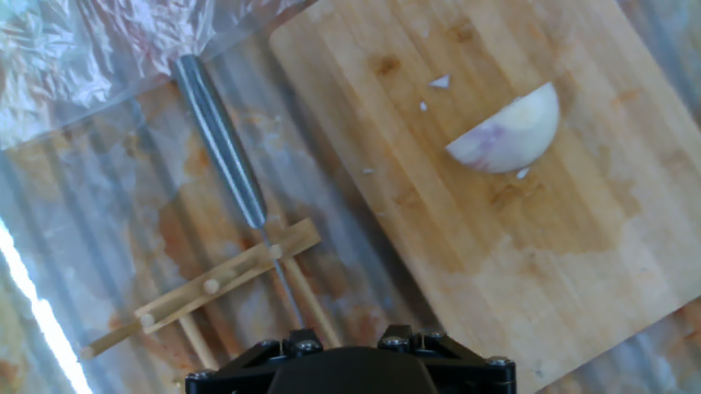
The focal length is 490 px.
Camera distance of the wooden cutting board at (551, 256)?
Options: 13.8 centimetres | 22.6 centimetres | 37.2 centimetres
37.2 centimetres
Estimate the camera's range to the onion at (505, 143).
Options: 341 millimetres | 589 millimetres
341 millimetres
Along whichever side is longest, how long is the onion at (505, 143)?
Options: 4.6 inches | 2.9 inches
2.9 inches
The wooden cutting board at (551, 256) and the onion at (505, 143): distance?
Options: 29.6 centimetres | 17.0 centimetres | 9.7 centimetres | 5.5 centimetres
9.7 centimetres
